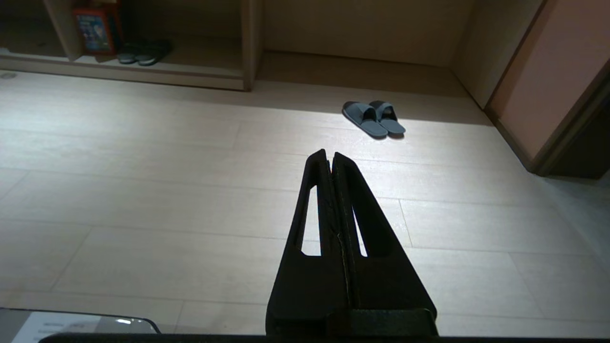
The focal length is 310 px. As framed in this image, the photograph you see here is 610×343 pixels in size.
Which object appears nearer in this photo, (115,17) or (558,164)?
(558,164)

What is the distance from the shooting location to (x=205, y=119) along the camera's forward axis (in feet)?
4.23

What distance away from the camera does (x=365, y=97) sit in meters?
1.56

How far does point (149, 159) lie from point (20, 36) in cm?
118.0

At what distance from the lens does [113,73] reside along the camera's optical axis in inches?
56.58

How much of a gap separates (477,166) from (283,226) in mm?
839

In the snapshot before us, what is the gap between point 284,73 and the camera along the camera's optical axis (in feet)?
5.50

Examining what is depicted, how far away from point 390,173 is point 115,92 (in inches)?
49.53

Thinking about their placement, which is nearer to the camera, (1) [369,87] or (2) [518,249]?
(2) [518,249]

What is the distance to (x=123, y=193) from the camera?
3.124 ft

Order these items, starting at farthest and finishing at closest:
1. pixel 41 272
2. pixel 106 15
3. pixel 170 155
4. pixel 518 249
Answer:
pixel 106 15 → pixel 170 155 → pixel 518 249 → pixel 41 272

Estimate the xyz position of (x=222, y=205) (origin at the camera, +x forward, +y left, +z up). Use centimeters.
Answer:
(95.7, 26.1, -10.6)

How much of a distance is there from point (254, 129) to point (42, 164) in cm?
72.7

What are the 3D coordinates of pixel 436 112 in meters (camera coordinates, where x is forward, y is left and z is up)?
(1.516, -0.644, 0.293)

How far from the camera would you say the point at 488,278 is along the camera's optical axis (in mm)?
849

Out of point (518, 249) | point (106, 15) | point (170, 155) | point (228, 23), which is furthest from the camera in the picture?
point (228, 23)

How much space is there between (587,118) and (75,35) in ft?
6.91

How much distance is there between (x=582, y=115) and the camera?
3.454 feet

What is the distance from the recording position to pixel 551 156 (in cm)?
116.6

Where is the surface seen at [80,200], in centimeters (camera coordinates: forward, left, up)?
(91.7, 68.2, -8.9)

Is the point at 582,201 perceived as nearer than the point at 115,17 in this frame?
Yes

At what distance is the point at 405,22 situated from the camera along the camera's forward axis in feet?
5.84

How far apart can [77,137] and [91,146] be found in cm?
7.9
